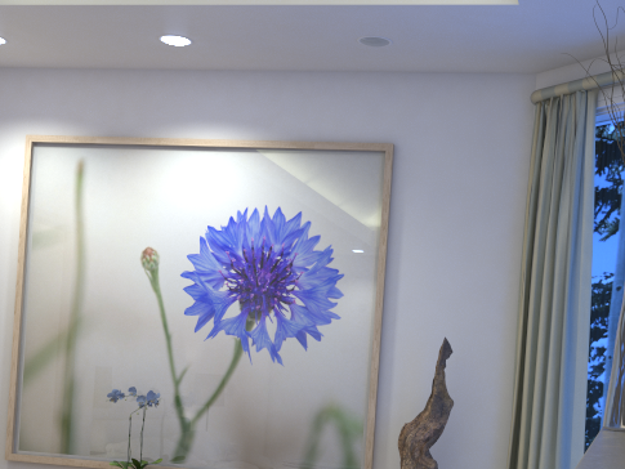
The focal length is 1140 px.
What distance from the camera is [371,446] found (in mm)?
4701

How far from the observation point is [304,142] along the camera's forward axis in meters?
4.96

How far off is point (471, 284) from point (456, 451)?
0.70 metres

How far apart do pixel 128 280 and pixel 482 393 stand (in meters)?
1.64

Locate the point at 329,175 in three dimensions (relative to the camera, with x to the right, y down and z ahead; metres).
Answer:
(0.07, -0.24, 4.93)

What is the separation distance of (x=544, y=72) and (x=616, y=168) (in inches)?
22.1

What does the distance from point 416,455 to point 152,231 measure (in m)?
1.56

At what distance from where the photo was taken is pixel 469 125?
4.81 metres

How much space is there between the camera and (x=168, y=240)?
5086 mm

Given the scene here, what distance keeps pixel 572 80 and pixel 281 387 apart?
1734mm

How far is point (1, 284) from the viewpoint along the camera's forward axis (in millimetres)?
5282

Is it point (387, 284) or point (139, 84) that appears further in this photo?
point (139, 84)

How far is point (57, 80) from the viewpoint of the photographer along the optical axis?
5343 mm

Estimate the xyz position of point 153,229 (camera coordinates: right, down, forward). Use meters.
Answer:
(-0.69, -0.01, 5.11)

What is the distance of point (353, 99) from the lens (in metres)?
4.96

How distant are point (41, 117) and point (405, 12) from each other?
6.42 feet

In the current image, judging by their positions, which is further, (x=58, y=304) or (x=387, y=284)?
(x=58, y=304)

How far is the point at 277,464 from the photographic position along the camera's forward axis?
4817 mm

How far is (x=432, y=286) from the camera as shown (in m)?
4.76

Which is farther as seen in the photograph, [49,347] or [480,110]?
[49,347]

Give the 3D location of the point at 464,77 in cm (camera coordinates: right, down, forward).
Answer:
(64, -64, 485)
